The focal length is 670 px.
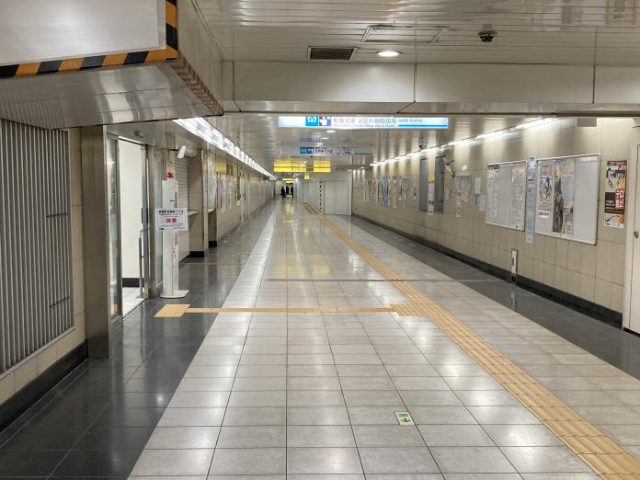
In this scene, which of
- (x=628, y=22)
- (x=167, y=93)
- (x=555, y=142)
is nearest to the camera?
(x=167, y=93)

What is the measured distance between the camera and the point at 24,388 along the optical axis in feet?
15.8

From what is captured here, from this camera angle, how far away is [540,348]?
683 centimetres

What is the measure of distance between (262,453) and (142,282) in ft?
19.4

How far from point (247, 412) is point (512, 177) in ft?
26.4

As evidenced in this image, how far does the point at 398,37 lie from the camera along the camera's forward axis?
5.17 m

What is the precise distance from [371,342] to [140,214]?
4.80 m

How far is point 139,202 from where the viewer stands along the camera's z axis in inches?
400

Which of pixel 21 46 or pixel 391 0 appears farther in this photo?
pixel 391 0

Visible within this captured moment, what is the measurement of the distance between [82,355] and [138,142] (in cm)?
352

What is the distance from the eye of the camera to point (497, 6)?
14.1ft

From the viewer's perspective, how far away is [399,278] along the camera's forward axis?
12.0 metres

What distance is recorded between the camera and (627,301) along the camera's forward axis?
7.73 metres

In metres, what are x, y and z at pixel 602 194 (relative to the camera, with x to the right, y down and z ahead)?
(3.58, -0.57, 8.49)

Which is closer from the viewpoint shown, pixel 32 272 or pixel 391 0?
pixel 391 0

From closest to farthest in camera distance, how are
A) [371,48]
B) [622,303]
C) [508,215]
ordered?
1. [371,48]
2. [622,303]
3. [508,215]

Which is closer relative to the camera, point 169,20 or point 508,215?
point 169,20

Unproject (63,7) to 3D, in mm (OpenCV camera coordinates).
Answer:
(-1176, -1064, 3098)

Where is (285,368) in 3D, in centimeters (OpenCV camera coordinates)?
(-31, 117, 600)

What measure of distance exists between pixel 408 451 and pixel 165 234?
6254 millimetres

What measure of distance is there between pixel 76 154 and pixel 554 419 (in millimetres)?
4594

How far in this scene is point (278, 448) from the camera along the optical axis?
4.14 metres

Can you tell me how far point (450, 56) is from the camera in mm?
5845
